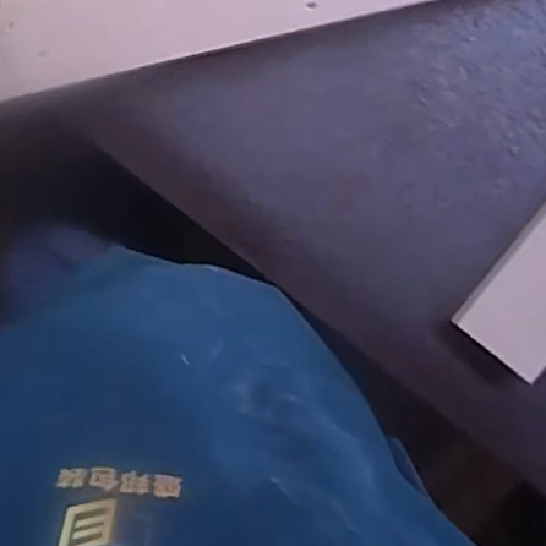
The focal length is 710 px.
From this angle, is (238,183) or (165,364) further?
(238,183)

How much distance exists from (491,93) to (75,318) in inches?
19.80

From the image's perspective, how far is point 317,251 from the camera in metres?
0.717

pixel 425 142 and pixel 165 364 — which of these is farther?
pixel 425 142

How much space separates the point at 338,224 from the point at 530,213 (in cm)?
19.2

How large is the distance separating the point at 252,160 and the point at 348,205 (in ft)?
0.345

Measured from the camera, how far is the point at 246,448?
1.052 ft

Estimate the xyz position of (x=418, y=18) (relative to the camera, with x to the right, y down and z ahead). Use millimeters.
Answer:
(140, -244, 667)

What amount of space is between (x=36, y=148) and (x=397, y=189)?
0.361 meters

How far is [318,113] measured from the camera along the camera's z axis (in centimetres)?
68.1

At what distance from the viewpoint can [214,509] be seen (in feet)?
0.880

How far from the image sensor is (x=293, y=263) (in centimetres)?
71.5

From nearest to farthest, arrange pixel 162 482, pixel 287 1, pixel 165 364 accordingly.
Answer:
pixel 162 482 < pixel 165 364 < pixel 287 1

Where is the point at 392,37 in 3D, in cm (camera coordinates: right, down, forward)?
(11.4, -22.4, 66.3)

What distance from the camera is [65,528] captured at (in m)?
0.247

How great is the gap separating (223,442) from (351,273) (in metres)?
0.426

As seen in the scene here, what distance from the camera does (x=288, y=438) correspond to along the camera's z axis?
351 mm

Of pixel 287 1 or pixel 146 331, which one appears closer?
pixel 146 331

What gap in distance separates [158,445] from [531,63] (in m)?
0.576

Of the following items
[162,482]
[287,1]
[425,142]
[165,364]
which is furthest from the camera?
[425,142]

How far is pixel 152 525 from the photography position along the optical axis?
255mm

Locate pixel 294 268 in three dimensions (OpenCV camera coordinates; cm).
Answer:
(2.0, -0.6, 71.6)

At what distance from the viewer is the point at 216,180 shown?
2.246ft
